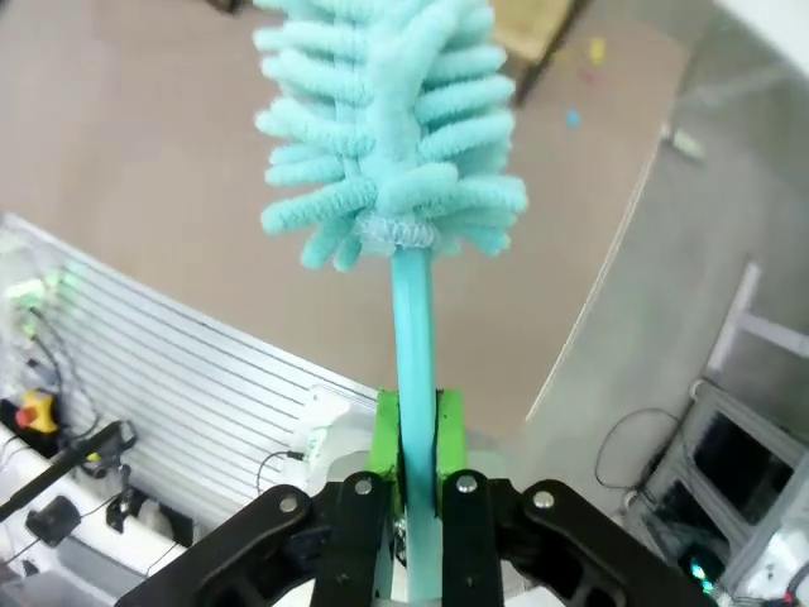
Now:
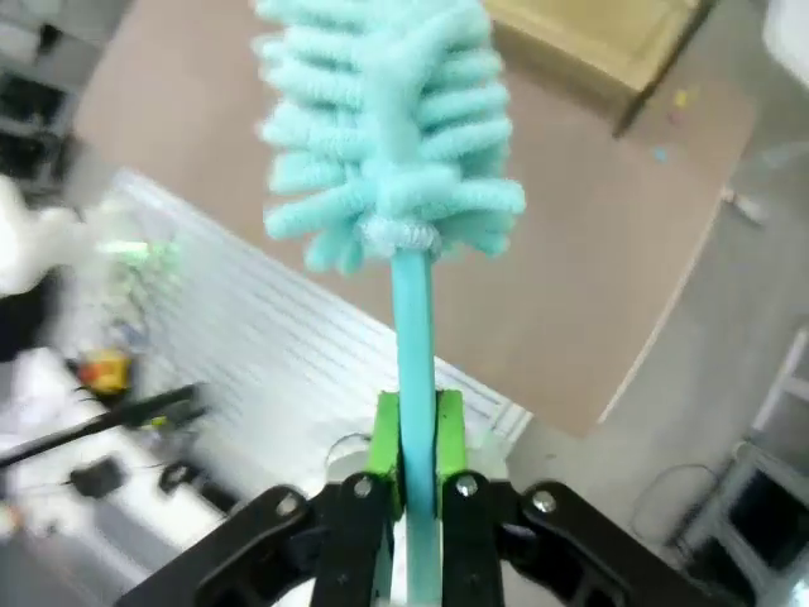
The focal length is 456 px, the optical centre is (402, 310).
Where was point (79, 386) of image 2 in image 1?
[12, 435]
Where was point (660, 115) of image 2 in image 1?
[573, 72]
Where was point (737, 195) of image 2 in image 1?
[675, 134]
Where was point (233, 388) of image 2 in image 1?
[153, 418]
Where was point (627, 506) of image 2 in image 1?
[589, 457]
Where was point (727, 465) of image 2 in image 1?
[686, 407]
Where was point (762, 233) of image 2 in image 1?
[703, 168]
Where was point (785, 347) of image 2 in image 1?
[736, 283]
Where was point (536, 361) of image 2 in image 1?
[450, 371]
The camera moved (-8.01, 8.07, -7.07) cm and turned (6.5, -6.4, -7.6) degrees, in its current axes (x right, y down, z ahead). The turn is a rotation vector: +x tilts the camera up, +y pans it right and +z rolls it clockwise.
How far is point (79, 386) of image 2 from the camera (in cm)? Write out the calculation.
In image 1: (12, 435)
Lens distortion: too large to triangulate
Estimated depth ~ 85.8 cm
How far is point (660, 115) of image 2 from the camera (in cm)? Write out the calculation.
In image 1: (573, 72)
Lens distortion: too large to triangulate
Estimated depth ~ 54.2 cm
